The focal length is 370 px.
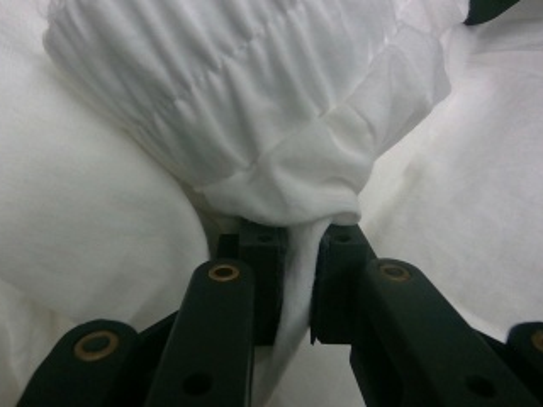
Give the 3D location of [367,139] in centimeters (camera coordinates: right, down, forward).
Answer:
(2.5, -1.6, 9.7)

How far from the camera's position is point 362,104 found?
0.312ft

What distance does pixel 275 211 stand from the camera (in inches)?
3.68

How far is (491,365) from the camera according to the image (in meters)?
0.05

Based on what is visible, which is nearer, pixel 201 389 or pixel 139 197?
pixel 201 389

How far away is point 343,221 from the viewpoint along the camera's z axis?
95 mm

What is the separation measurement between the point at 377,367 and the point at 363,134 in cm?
5.6

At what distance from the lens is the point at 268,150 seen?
0.315 feet

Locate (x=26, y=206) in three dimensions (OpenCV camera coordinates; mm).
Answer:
(-70, 1, 101)

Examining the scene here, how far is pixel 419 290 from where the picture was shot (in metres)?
0.07

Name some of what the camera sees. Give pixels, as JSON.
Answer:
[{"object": "ruched band", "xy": [233, 94]}]

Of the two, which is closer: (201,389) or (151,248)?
(201,389)

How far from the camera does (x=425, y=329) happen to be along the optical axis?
5.9 cm

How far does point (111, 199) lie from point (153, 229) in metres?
0.01

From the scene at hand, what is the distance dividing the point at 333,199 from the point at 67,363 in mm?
66

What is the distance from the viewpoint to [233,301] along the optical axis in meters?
0.07

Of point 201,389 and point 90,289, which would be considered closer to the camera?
point 201,389

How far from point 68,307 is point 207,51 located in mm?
82
